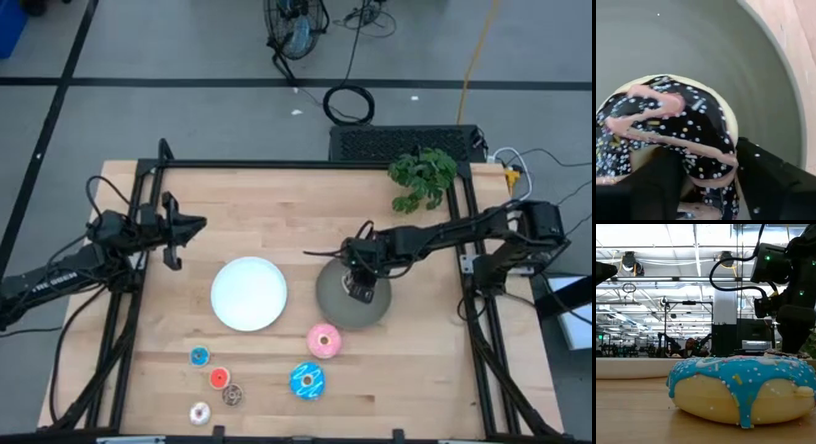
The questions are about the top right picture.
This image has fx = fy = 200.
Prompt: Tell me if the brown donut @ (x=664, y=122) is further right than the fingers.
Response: no

